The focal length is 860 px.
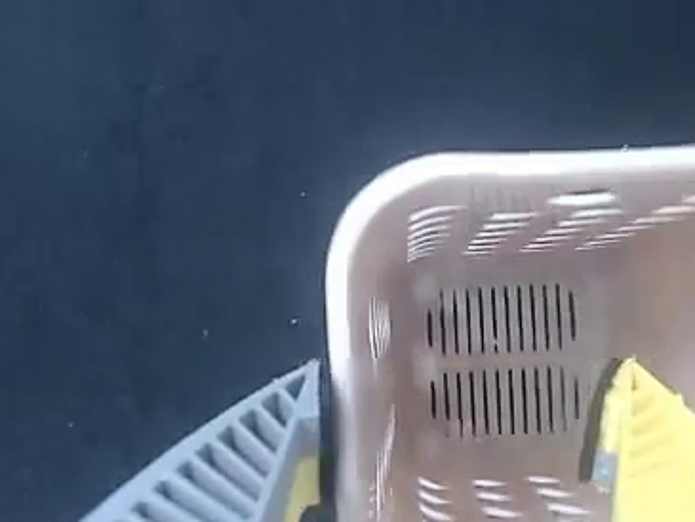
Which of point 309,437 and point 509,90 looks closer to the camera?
point 309,437

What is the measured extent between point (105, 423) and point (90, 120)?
9.7 cm

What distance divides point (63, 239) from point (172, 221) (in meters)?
0.035

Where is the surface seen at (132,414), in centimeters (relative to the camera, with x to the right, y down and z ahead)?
(-6.8, 4.8, 28.1)

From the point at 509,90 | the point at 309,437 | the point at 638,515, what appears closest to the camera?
the point at 638,515

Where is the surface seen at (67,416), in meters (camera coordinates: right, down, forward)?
(-0.088, 0.049, 0.282)

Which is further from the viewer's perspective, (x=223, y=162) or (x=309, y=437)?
(x=223, y=162)

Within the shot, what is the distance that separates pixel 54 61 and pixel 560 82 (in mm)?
164

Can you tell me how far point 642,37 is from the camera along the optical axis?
0.906 ft

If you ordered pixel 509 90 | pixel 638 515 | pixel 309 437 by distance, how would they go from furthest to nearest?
pixel 509 90 → pixel 309 437 → pixel 638 515

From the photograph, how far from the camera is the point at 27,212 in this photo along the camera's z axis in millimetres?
287

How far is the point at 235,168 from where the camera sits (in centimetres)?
28.3

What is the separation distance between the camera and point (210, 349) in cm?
28.0

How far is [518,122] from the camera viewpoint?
0.909 ft

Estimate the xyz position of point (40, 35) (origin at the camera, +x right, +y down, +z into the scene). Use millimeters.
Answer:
(-99, -73, 290)

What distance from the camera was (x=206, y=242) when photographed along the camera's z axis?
0.282 metres

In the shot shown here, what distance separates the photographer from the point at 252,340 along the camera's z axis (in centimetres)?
27.9

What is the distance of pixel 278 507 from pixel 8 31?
0.236 m

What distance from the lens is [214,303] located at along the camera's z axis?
0.921 ft

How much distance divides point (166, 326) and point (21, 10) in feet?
0.371

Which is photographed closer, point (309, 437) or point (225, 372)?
point (309, 437)

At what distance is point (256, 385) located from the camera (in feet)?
0.912
